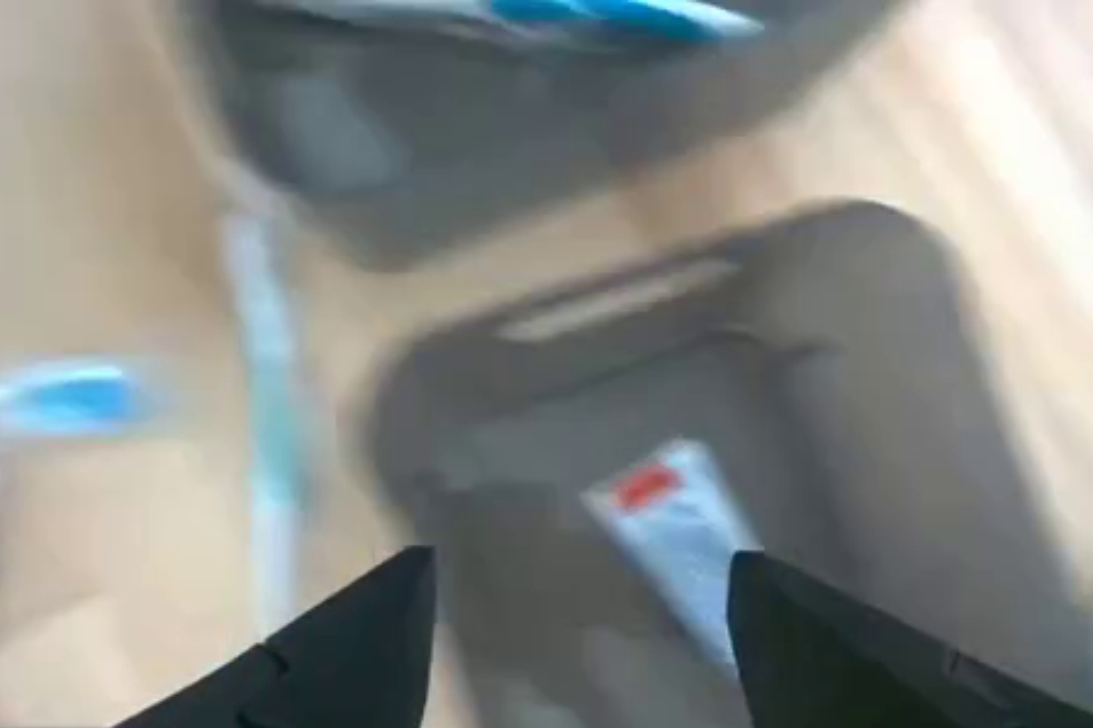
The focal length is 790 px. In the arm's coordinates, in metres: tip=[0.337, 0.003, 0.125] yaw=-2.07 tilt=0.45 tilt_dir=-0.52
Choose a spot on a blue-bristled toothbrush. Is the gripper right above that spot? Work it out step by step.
Blue-bristled toothbrush: pixel (74, 398)
Spot straight below the gripper: (554, 545)
Gap right in the image ≈ -0.142 m
Gap up in the image ≈ 0.043 m
Image right, in the arm's axes = (cos(yaw), sin(yaw)) = (cos(-2.07), sin(-2.07)) = (-0.479, -0.878)
Image up, in the arm's axes = (-sin(yaw), cos(yaw)) = (0.878, -0.479)
Move = gap right · image right + gap up · image up = -0.142 · (-0.479, -0.878) + 0.043 · (0.878, -0.479) = (0.106, 0.104) m
Target = tip + move = (0.337, 0.003) + (0.106, 0.104) = (0.443, 0.107) m
Distance to move = √(0.106² + 0.104²) = 0.148 m
Lined up (within 0.02 m)? 0.148 ≥ 0.02, so no
